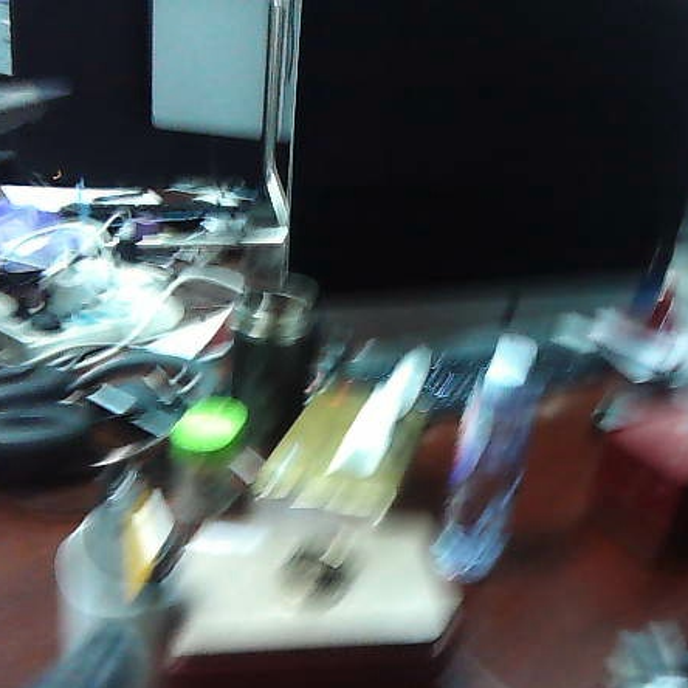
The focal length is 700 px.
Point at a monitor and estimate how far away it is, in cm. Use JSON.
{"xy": [490, 140], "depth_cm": 79.7}
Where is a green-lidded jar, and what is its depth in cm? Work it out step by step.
Location: (206, 426)
Opposite edges: (197, 520), (212, 397)
Size in pixels = √((212 - 197)² + (520 - 397)²) = 124 px
True size ≈ 10.6 cm
Depth = focal length · true size / size in pixels = 700 · 10.6 / 124 = 59.8 cm
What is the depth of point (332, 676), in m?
0.402
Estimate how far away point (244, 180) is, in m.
1.207
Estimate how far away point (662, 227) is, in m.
1.053
